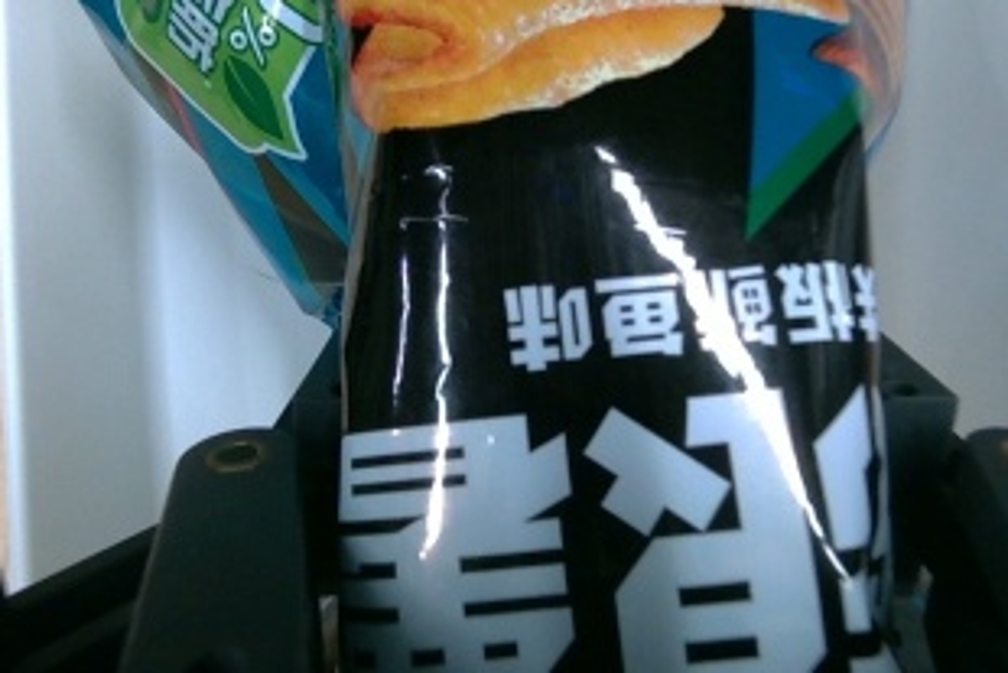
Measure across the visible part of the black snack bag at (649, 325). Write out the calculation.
Real size ≈ 5.0 cm
Edge pixels: (346, 325), (876, 325)
Size in pixels = 876 - 346 = 530 px
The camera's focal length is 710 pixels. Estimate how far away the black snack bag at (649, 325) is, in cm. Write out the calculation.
Distance = focal length * real size / size in pixels = 710 * 5.0 / 530 = 6.7 cm
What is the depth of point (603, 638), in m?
0.061
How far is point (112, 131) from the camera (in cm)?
16.0
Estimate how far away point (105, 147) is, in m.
0.157
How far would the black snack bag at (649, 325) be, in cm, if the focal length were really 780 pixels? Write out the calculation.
Distance = focal length * real size / size in pixels = 780 * 5.0 / 530 = 7.4 cm
